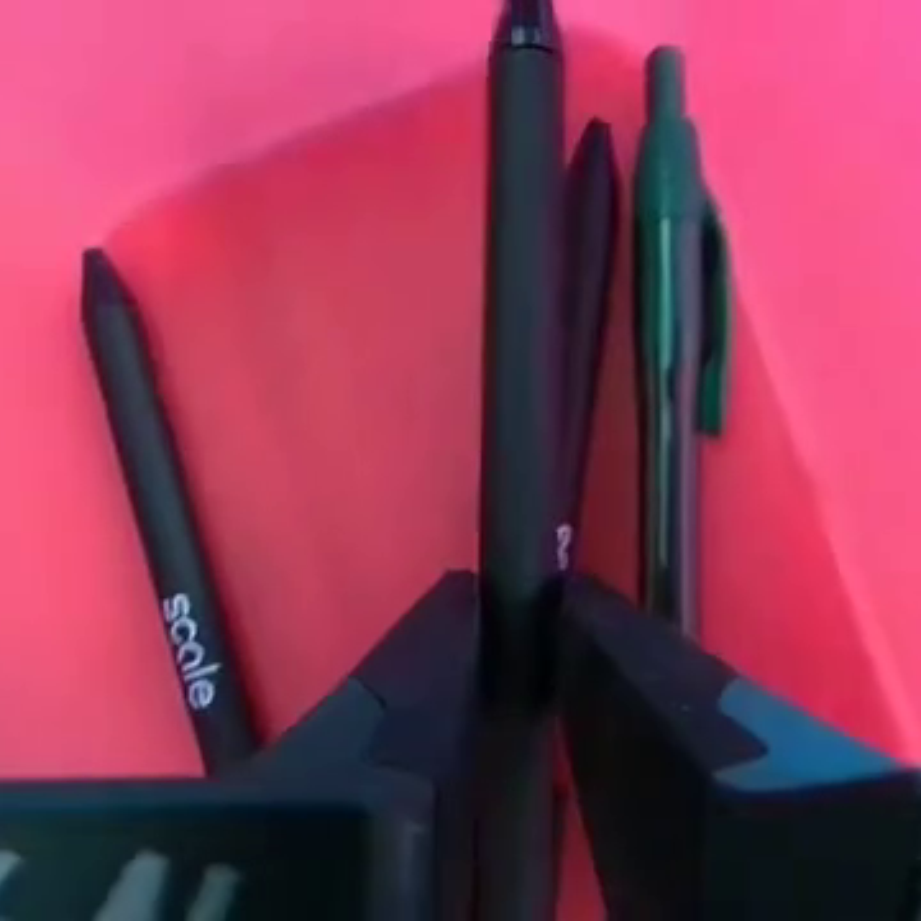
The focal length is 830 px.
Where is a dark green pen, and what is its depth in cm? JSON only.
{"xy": [671, 323], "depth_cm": 12.2}
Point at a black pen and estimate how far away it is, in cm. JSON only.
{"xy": [523, 333], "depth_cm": 10.3}
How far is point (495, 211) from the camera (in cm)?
10.6
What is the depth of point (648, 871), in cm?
7.0
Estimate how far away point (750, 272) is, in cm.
12.8
